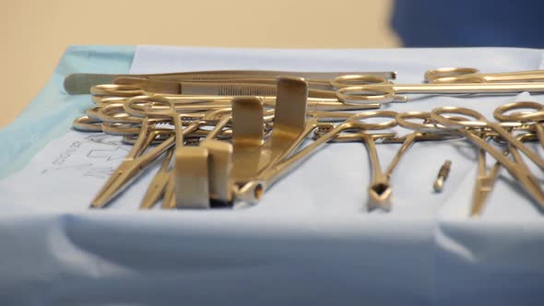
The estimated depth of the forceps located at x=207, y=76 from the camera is 53 cm.
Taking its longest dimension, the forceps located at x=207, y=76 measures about 18 cm.
